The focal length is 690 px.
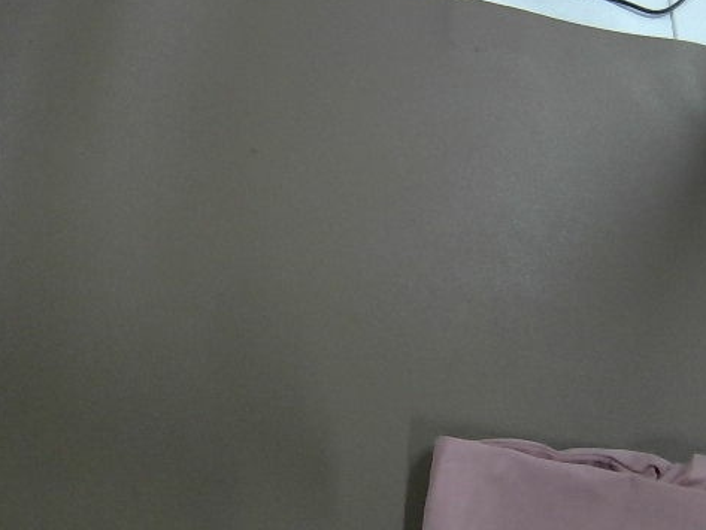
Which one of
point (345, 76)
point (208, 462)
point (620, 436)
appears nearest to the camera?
point (208, 462)

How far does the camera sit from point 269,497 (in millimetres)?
228

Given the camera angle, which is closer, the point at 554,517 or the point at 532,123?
the point at 554,517

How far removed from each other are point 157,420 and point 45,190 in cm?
9.6

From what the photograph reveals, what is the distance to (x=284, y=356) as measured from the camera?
250mm

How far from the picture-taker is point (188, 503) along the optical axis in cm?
22.3

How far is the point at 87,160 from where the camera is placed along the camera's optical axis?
10.64 inches

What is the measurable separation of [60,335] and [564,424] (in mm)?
182

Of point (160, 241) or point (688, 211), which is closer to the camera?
point (160, 241)

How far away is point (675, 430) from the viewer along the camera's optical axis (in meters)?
0.262

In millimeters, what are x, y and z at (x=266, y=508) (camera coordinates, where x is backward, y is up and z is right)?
(-226, -79, -28)

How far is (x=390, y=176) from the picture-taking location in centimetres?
29.2

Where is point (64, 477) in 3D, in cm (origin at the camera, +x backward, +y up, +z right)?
(-22.1, -6.6, -8.9)

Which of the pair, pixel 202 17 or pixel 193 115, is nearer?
pixel 193 115

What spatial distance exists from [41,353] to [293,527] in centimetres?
10.1

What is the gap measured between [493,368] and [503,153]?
0.334 feet

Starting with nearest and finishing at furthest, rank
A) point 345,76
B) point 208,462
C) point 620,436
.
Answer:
point 208,462 → point 620,436 → point 345,76

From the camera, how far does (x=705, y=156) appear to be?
328mm

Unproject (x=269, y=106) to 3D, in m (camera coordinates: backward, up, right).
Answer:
(-0.296, 0.067, -0.035)

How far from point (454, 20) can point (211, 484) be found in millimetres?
240

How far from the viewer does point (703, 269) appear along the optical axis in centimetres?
29.8

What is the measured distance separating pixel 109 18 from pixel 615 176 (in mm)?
232

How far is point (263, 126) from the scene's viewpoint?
29.1cm
